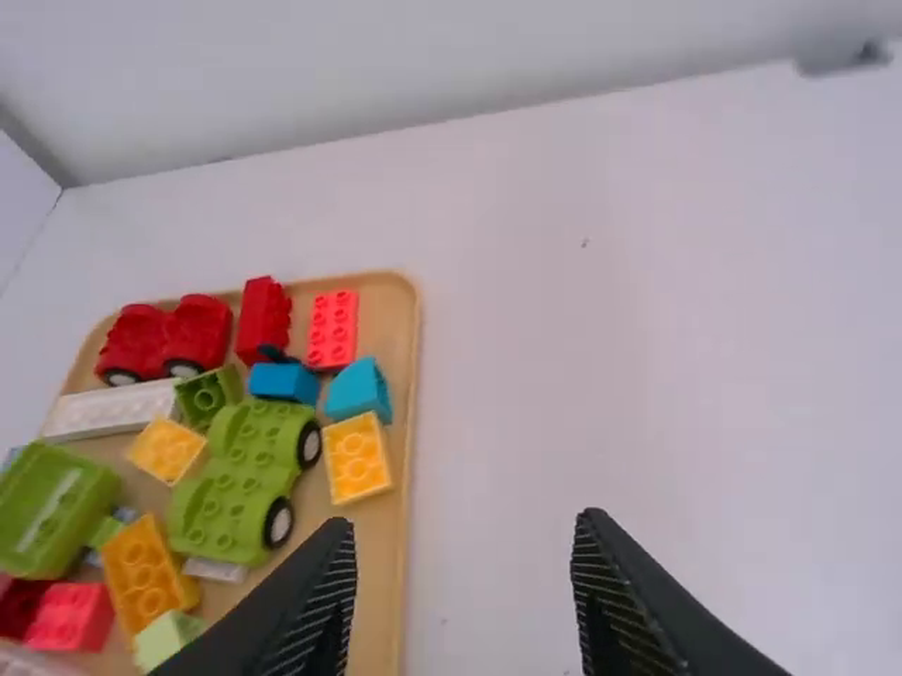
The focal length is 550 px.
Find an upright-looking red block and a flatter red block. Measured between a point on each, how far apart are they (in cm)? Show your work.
Upright-looking red block: pixel (264, 316), depth: about 36.7 cm
Flatter red block: pixel (333, 327), depth: about 38.0 cm
Difference across the image: about 4.4 cm
Depth difference = 38.0 - 36.7 = 1.3 cm
Distance = sqrt(difference across the image^2 + depth difference^2) = sqrt(4.4^2 + 1.3^2) = 4.6 cm
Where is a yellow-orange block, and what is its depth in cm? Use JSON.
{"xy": [358, 458], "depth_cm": 30.7}
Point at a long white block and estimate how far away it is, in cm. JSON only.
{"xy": [113, 411], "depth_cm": 37.1}
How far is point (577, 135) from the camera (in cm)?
46.4
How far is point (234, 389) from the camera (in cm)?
35.7
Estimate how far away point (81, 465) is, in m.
0.313
